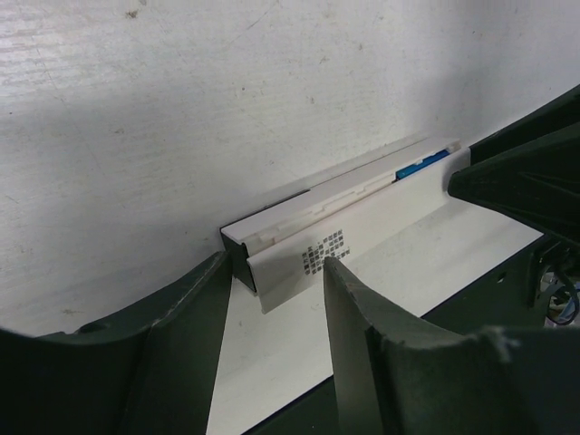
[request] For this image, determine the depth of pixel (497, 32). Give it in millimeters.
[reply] Roughly 237 mm
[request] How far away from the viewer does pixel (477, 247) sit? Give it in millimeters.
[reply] Roughly 298 mm
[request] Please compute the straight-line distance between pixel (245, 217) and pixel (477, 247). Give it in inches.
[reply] Roughly 8.7 in
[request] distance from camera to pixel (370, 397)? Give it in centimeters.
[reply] Roughly 6.4 cm
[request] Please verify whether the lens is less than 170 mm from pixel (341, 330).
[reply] Yes
